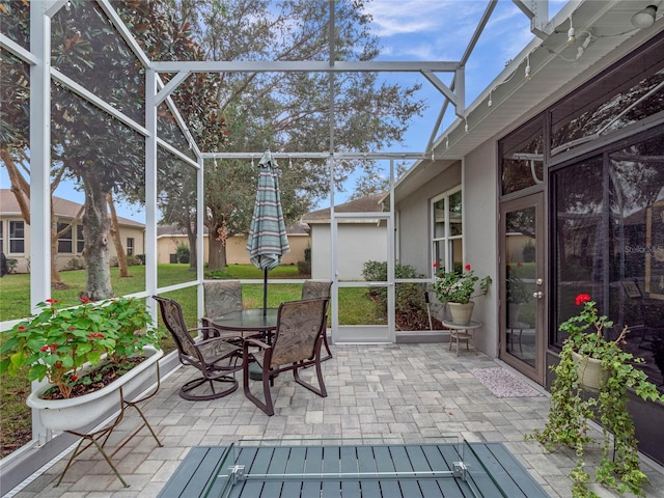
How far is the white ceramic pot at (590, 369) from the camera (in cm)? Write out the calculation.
Edge pixels: (571, 352), (600, 389)
Real size ≈ 30.9 cm
Size in the image = √((600 - 571)² + (389 - 352)²) = 47 px
Focal length ≈ 340 px
Distance from the camera = focal length · real size / size in the image = 340 · 30.9 / 47 = 223.5 cm
